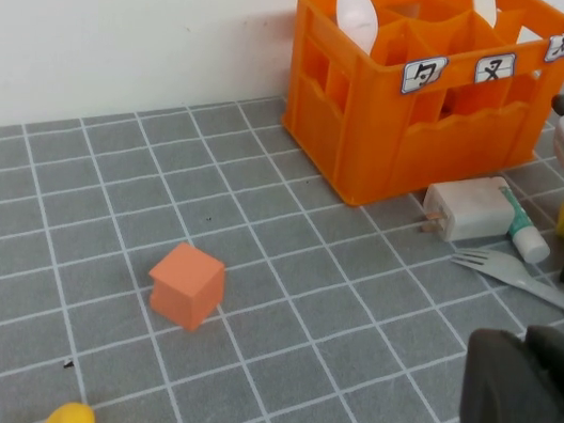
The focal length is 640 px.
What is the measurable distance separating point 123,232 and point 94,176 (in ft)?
0.233

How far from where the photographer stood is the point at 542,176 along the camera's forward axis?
59.2cm

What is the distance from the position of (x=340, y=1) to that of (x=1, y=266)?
32.7cm

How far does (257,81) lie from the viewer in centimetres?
63.3

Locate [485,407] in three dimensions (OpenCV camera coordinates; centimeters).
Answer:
(3.1, 3.0, 9.9)

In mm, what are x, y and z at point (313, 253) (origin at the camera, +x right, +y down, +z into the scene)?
(24, 32, 490)

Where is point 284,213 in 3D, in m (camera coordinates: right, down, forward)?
(0.002, 0.001, 0.520)

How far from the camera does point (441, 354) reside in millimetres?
434

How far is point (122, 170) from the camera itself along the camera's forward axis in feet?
1.767

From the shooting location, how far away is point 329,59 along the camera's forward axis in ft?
1.652

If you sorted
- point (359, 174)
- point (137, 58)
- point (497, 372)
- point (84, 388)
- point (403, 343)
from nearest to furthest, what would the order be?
1. point (497, 372)
2. point (84, 388)
3. point (403, 343)
4. point (359, 174)
5. point (137, 58)

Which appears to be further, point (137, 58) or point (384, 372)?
point (137, 58)

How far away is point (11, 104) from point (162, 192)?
16.4 cm

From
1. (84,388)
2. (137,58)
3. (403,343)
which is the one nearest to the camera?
(84,388)

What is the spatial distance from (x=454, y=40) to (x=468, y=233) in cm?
16.3

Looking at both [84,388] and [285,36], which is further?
[285,36]

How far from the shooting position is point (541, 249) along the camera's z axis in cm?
49.8

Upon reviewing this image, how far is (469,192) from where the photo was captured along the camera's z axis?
20.54 inches

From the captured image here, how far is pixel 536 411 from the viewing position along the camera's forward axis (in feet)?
0.274

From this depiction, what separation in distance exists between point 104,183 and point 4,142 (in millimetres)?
102

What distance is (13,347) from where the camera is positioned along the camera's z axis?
402 millimetres

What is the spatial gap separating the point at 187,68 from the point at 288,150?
0.122 metres

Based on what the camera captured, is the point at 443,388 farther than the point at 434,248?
No
